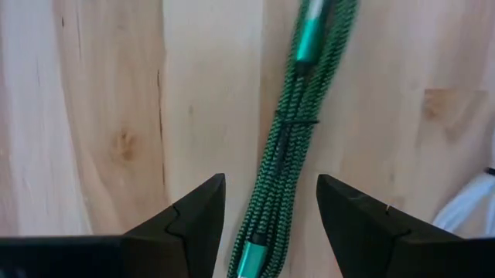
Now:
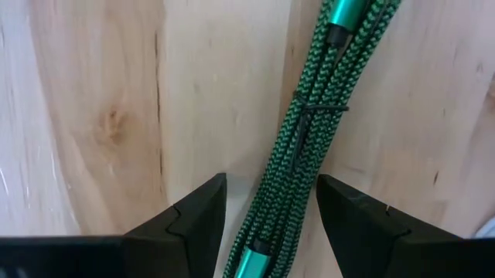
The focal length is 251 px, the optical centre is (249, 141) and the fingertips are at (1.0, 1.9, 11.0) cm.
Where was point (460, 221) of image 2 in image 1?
[417, 212]
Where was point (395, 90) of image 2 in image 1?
[350, 108]
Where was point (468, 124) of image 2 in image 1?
[411, 131]
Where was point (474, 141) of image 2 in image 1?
[418, 144]
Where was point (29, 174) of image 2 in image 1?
[53, 187]
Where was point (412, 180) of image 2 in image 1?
[373, 179]
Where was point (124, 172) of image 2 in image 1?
[132, 183]
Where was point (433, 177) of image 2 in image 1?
[389, 177]
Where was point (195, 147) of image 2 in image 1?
[191, 160]
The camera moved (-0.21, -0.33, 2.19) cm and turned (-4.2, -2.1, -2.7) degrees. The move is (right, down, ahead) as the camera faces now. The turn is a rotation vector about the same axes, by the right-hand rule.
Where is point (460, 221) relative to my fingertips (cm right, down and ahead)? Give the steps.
In image 1: (417, 212)
Lens distortion: small
With the camera's turn undone = (417, 212) rotated by (4.2, 2.1, 2.7) degrees = (424, 202)
Disparity in x = 424 - 460 = -36 px
Pixels from centre = 424 - 249 = 175 px
Depth = (focal length * move right - pixels from centre * move ahead) / disparity = (251 * (-0.21) - 175 * 2.19) / (-36) = (-52.71 - 383.25) / (-36) = -435.96 / (-36) = 12.1 cm
Right of the camera = (x - centre x) * depth / focal length = (460 - 249) * 12.1 / 251 = 10.2 cm
Down from the camera = (y - centre y) * depth / focal length = (221 - 141) * 12.1 / 251 = 3.9 cm
From the fingertips = (right, down, depth) - fingertips = (10.2, 3.9, 12.1) - (1.0, 1.9, 11.0) = (9.2, 2.0, 1.1) cm
Between the fingers? no
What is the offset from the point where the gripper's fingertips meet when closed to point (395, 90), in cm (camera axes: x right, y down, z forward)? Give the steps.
In image 1: (350, 108)
Lens distortion: small
With the camera's turn undone = (350, 108) rotated by (4.2, 2.1, 2.7) degrees = (364, 94)
Disparity in x = 364 - 395 = -31 px
Pixels from centre = 364 - 249 = 115 px
Depth = (focal length * move right - pixels from centre * move ahead) / disparity = (251 * (-0.21) - 115 * 2.19) / (-31) = (-52.71 - 251.85) / (-31) = -304.56 / (-31) = 9.8 cm
Right of the camera = (x - centre x) * depth / focal length = (395 - 249) * 9.8 / 251 = 5.7 cm
Down from the camera = (y - centre y) * depth / focal length = (90 - 141) * 9.8 / 251 = -2.0 cm
From the fingertips = (right, down, depth) - fingertips = (5.7, -2.0, 9.8) - (1.0, 1.9, 11.0) = (4.7, -3.9, -1.2) cm
Between the fingers? no
